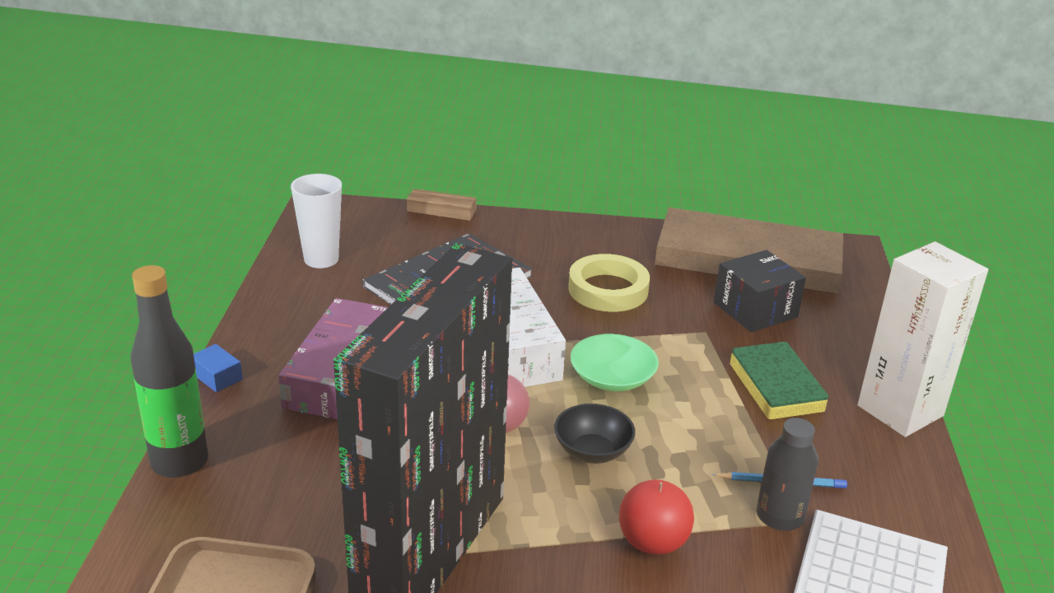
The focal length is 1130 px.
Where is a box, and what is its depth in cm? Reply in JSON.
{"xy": [921, 337], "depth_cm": 122.4}
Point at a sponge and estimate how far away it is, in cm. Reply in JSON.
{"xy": [778, 380], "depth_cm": 132.5}
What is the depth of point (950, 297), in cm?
119.0
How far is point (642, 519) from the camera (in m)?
1.078
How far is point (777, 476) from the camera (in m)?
1.118
